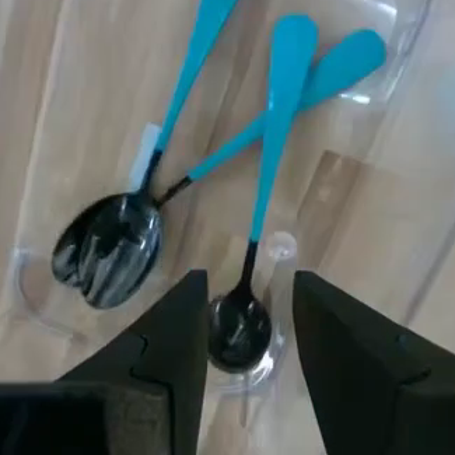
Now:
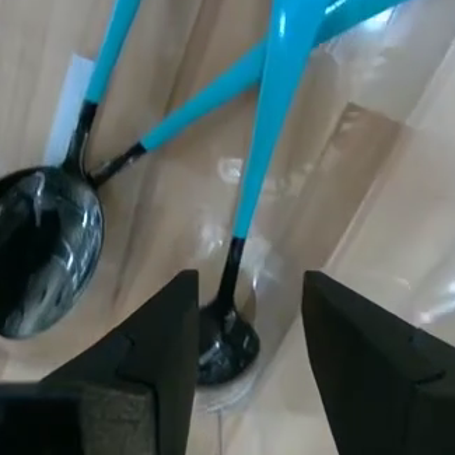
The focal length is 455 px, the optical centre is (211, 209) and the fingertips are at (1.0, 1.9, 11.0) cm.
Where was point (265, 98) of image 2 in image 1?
[266, 147]
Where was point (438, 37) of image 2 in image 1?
[380, 104]
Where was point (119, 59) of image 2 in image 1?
[177, 121]
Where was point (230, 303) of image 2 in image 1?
[248, 291]
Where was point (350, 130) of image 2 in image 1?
[329, 170]
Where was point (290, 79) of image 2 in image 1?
[281, 135]
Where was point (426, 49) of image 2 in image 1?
[372, 112]
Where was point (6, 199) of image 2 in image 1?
[100, 215]
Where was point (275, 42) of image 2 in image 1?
[269, 112]
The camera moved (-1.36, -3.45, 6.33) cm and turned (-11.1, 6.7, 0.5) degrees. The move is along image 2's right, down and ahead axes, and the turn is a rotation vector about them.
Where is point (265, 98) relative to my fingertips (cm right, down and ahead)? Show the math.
In image 1: (266, 147)
Lens distortion: small
Corrected for the turn = (266, 147) rotated by (11.1, -6.7, -0.5) degrees = (213, 54)
Shift in x = 213 - 265 = -52 px
Pixels from centre = 213 - 211 = 2 px
Depth = (focal length × move right - pixels from centre × move ahead) / shift = (455 × (-1.36) - 2 × 6.33) / (-52) = (-618.8 - 12.66) / (-52) = -631.46 / (-52) = 12.1 cm
Right of the camera = (x - centre x) × depth / focal length = (265 - 211) × 12.1 / 455 = 1.4 cm
Down from the camera = (y - centre y) × depth / focal length = (98 - 209) × 12.1 / 455 = -3.0 cm
Offset = (right, down, depth) - fingertips = (1.4, -3.0, 12.1) - (1.0, 1.9, 11.0) = (0.4, -4.9, 1.1) cm
Between the fingers? no
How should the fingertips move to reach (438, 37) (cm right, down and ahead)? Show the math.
In image 1: (380, 104)
Lens distortion: small
Corrected for the turn = (380, 104) rotated by (11.1, -6.7, -0.5) degrees = (329, 10)
Shift in x = 329 - 438 = -109 px
Pixels from centre = 329 - 211 = 118 px
Depth = (focal length × move right - pixels from centre × move ahead) / shift = (455 × (-1.36) - 118 × 6.33) / (-109) = (-618.8 - 746.94) / (-109) = -1365.74 / (-109) = 12.5 cm
Right of the camera = (x - centre x) × depth / focal length = (438 - 211) × 12.5 / 455 = 6.2 cm
Down from the camera = (y - centre y) × depth / focal length = (37 - 209) × 12.5 / 455 = -4.7 cm
Offset = (right, down, depth) - fingertips = (6.2, -4.7, 12.5) - (1.0, 1.9, 11.0) = (5.2, -6.6, 1.5) cm
Between the fingers? no
